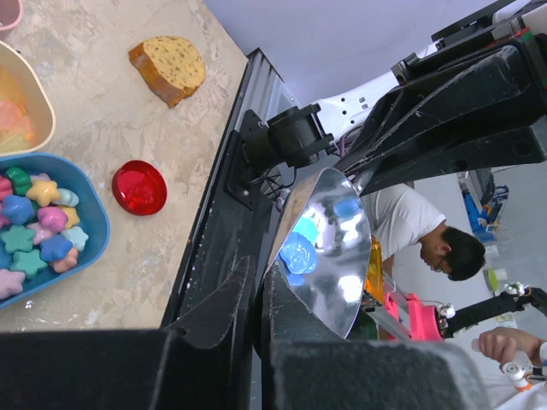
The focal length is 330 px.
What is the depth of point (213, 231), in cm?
46.4
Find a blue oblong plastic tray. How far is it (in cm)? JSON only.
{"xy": [71, 178], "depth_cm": 29.6}
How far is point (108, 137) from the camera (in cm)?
37.2
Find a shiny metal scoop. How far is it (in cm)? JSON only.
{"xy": [326, 200], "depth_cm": 17.6}
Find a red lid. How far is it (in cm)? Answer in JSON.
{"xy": [139, 188], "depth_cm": 38.9}
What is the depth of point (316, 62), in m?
0.74
